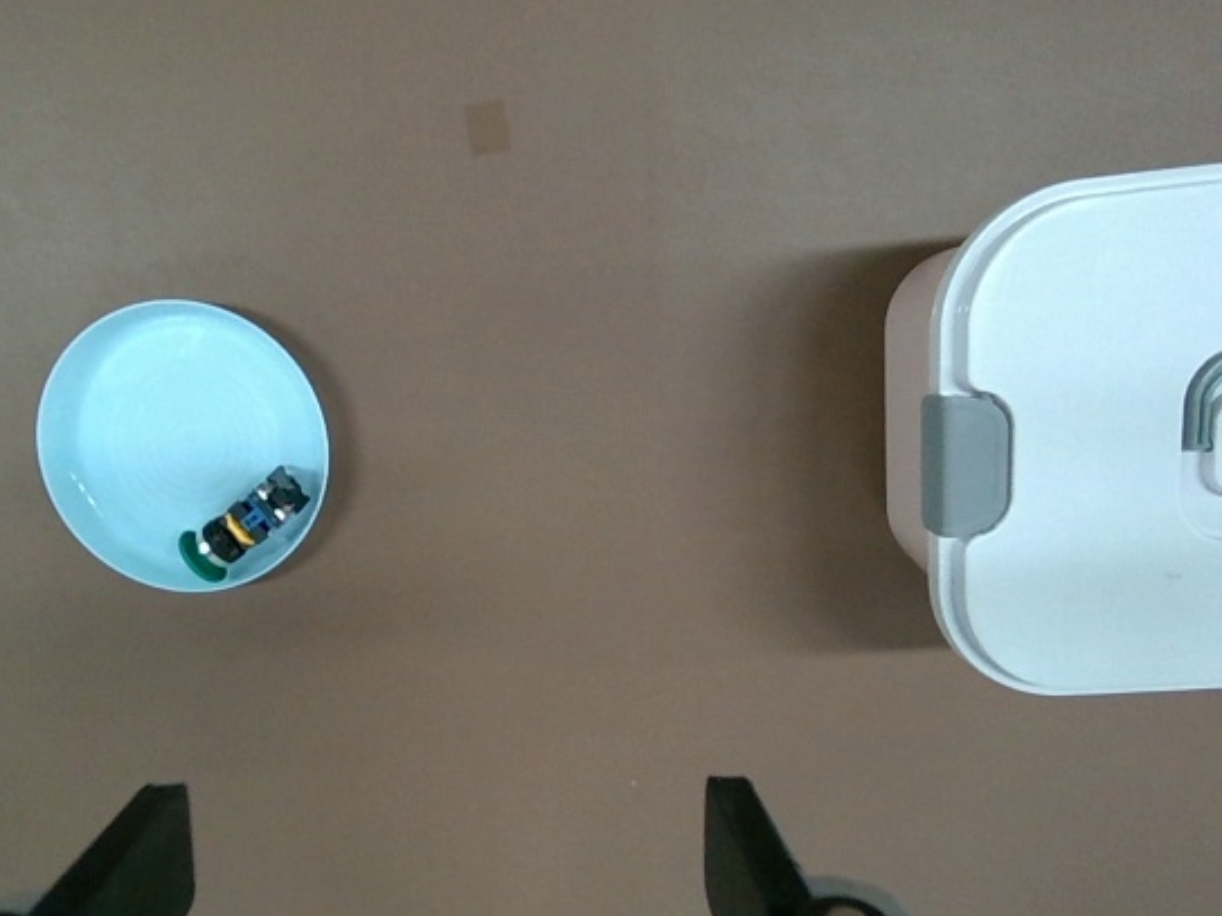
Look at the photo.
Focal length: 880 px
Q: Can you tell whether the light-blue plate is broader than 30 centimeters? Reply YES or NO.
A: NO
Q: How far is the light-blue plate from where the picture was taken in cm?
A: 55.5
